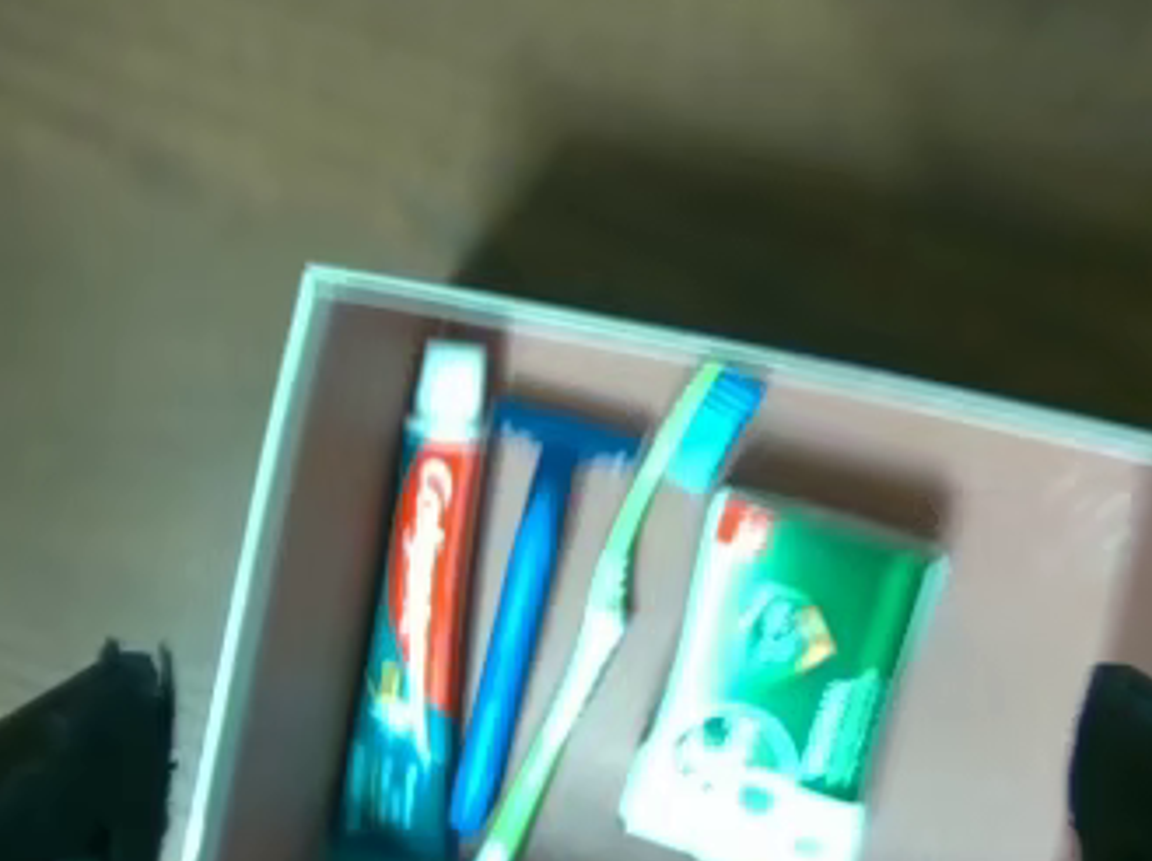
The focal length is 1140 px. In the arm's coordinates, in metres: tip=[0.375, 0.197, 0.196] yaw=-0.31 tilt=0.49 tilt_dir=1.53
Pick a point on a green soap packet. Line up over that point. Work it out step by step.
Green soap packet: pixel (810, 586)
Going straight down, the gripper lands at: (725, 516)
Offset right in the picture ≈ 0.020 m
Offset up in the picture ≈ -0.016 m
Picture right, in the arm's axes = (cos(yaw), sin(yaw)) = (cos(-0.31), sin(-0.31)) = (0.952, -0.305)
Picture up, in the arm's axes = (-sin(yaw), cos(yaw)) = (0.305, 0.952)
Move = offset right × picture right + offset up × picture up = 0.020 × (0.952, -0.305) + (-0.016) × (0.305, 0.952) = (0.014, -0.021) m
Target = tip + move = (0.375, 0.197) + (0.014, -0.021) = (0.389, 0.176) m
Length of the move = √(0.014² + (-0.021)²) = 0.025 m
Lined up already (within 0.02 m)? 0.025 ≥ 0.02, so no
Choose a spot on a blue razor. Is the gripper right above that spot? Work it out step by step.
Blue razor: pixel (576, 446)
Going straight down, the gripper lands at: (725, 516)
Offset right in the picture ≈ -0.040 m
Offset up in the picture ≈ 0.016 m
Picture right, in the arm's axes = (cos(yaw), sin(yaw)) = (cos(-0.31), sin(-0.31)) = (0.952, -0.305)
Picture up, in the arm's axes = (-sin(yaw), cos(yaw)) = (0.305, 0.952)
Move = offset right × picture right + offset up × picture up = -0.040 × (0.952, -0.305) + 0.016 × (0.305, 0.952) = (-0.033, 0.027) m
Target = tip + move = (0.375, 0.197) + (-0.033, 0.027) = (0.342, 0.224) m
Length of the move = √((-0.033)² + 0.027²) = 0.043 m
Lined up (within 0.02 m)? 0.043 ≥ 0.02, so no
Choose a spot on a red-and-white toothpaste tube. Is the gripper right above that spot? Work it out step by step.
Red-and-white toothpaste tube: pixel (390, 834)
Going straight down, the gripper lands at: (725, 516)
Offset right in the picture ≈ -0.089 m
Offset up in the picture ≈ -0.088 m
Picture right, in the arm's axes = (cos(yaw), sin(yaw)) = (cos(-0.31), sin(-0.31)) = (0.952, -0.305)
Picture up, in the arm's axes = (-sin(yaw), cos(yaw)) = (0.305, 0.952)
Move = offset right × picture right + offset up × picture up = -0.089 × (0.952, -0.305) + (-0.088) × (0.305, 0.952) = (-0.112, -0.057) m
Target = tip + move = (0.375, 0.197) + (-0.112, -0.057) = (0.263, 0.140) m
Length of the move = √((-0.112)² + (-0.057)²) = 0.126 m
Lined up (within 0.02 m)? 0.126 ≥ 0.02, so no
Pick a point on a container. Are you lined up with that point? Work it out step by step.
Container: pixel (1143, 547)
Going straight down, the gripper lands at: (725, 516)
Offset right in the picture ≈ 0.102 m
Offset up in the picture ≈ -0.008 m
Picture right, in the arm's axes = (cos(yaw), sin(yaw)) = (cos(-0.31), sin(-0.31)) = (0.952, -0.305)
Picture up, in the arm's axes = (-sin(yaw), cos(yaw)) = (0.305, 0.952)
Move = offset right × picture right + offset up × picture up = 0.102 × (0.952, -0.305) + (-0.008) × (0.305, 0.952) = (0.095, -0.039) m
Target = tip + move = (0.375, 0.197) + (0.095, -0.039) = (0.470, 0.158) m
Length of the move = √(0.095² + (-0.039)²) = 0.103 m
Lined up (within 0.02 m)? 0.103 ≥ 0.02, so no
